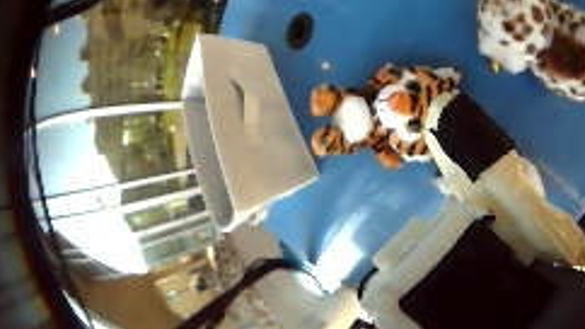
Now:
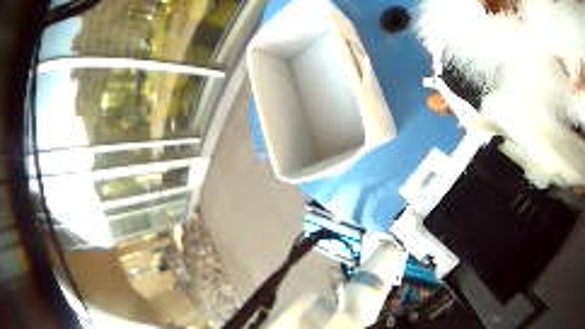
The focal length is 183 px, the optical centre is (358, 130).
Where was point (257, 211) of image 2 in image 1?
hidden
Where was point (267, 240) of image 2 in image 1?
hidden
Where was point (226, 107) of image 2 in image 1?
hidden
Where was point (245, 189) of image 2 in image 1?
hidden
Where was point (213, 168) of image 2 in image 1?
hidden
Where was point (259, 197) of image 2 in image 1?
hidden
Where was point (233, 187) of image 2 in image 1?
hidden
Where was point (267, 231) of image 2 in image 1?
hidden
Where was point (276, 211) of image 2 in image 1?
hidden
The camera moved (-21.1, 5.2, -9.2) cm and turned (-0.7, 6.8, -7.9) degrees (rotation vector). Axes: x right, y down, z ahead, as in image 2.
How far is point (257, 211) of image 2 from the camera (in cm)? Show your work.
Same point in image 1: hidden, so can't triangulate
Depth ≈ 191.3 cm
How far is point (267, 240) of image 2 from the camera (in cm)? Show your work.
Same point in image 1: hidden, so can't triangulate
Depth ≈ 190.7 cm
